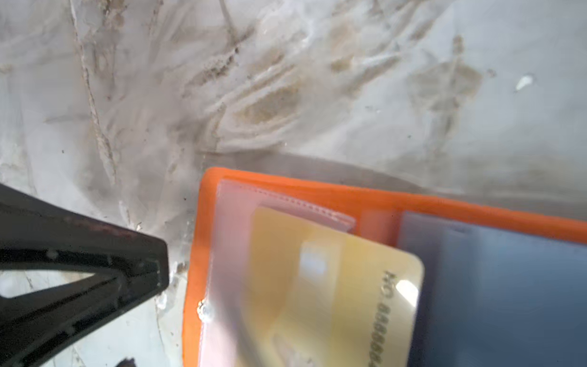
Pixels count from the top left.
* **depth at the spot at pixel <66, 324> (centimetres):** 8
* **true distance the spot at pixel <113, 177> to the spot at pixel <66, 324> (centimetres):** 9
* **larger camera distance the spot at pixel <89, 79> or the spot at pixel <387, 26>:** spot at pixel <89, 79>
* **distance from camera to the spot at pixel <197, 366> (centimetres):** 11
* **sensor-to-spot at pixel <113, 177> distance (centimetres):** 16
